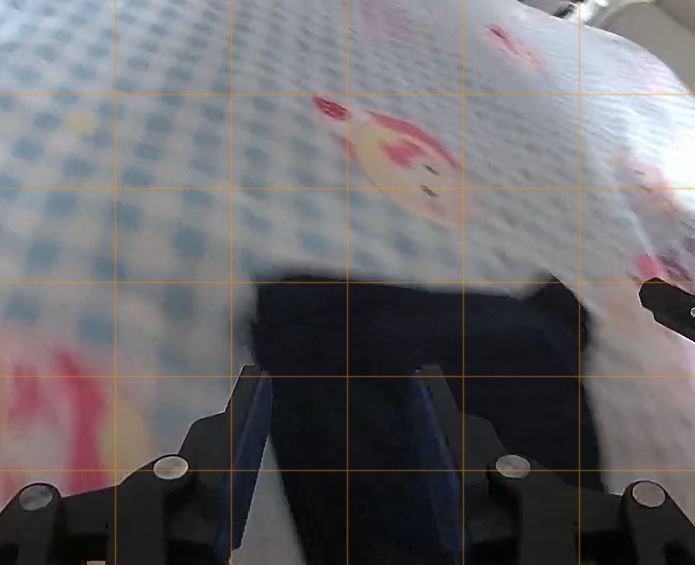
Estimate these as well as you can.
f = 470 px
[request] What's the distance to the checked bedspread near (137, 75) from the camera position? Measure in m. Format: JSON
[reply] {"value_m": 0.247}
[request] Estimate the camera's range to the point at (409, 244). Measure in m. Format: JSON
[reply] {"value_m": 0.269}
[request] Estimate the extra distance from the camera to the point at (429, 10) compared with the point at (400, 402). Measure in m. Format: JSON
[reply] {"value_m": 0.434}
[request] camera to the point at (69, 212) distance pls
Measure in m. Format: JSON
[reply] {"value_m": 0.171}
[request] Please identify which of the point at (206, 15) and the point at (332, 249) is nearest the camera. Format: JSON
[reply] {"value": "point at (332, 249)"}
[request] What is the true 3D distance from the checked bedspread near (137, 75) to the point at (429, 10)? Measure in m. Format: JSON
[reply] {"value_m": 0.546}
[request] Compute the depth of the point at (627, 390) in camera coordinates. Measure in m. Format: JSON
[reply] {"value_m": 0.295}
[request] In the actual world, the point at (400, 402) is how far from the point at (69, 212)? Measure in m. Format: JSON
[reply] {"value_m": 0.163}
